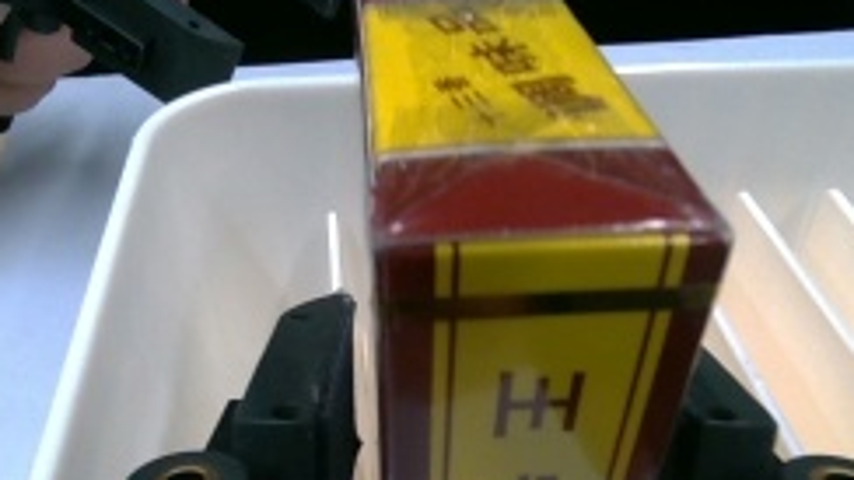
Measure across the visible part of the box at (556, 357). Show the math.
Physical span ≈ 2.4 cm
Edge pixels: (381, 366), (696, 351)
Span in the image = √((696 - 381)² + (366 - 351)²) = 315 px
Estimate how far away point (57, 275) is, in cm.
26.6
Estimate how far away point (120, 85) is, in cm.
37.0
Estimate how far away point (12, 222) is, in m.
0.290
